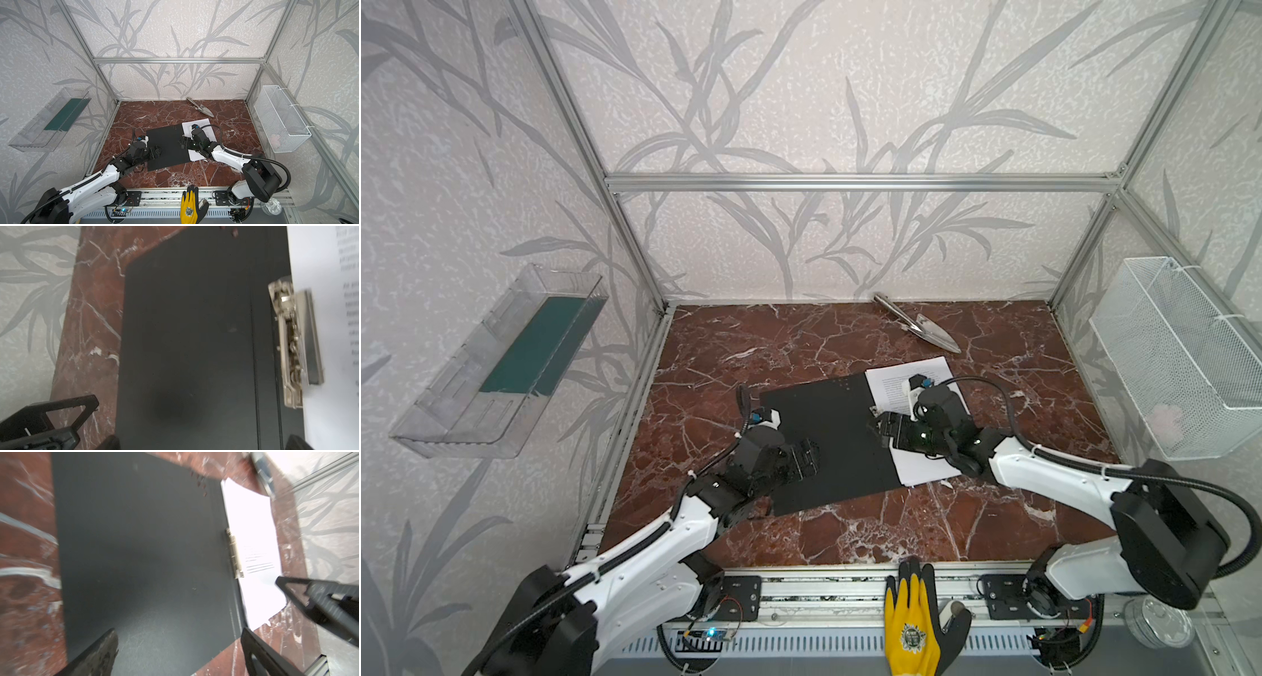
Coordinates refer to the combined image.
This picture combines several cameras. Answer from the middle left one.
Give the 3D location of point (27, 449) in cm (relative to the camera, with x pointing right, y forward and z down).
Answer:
(-11.5, 16.8, 7.9)

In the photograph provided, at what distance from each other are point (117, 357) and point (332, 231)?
1.074ft

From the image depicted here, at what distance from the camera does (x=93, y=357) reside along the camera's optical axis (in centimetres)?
41.2

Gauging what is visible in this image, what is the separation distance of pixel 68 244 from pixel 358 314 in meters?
0.723

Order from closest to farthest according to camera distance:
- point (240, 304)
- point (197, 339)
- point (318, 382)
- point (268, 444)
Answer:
point (318, 382) → point (268, 444) → point (240, 304) → point (197, 339)

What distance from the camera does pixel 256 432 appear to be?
171mm

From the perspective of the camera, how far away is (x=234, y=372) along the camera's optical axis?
0.631 ft

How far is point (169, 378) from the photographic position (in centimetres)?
25.4

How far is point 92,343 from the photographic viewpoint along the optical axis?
16.76 inches

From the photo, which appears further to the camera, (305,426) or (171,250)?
(171,250)

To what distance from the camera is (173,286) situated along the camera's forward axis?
271 millimetres

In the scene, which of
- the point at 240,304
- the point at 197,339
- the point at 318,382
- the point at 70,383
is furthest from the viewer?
the point at 70,383

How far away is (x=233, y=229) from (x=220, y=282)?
5.7 centimetres

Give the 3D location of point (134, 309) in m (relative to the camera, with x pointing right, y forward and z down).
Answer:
(-0.072, 0.331, -0.043)

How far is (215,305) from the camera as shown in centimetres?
21.8

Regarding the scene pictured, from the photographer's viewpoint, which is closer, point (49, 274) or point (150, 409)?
point (150, 409)

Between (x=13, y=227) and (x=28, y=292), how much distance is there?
0.502 ft

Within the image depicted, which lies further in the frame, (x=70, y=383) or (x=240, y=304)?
(x=70, y=383)

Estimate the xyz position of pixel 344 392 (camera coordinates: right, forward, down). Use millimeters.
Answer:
(117, 130, 36)

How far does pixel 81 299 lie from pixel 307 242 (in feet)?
1.578

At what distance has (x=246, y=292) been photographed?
0.193 m

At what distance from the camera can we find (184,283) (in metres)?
0.255

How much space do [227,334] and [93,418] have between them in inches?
12.00
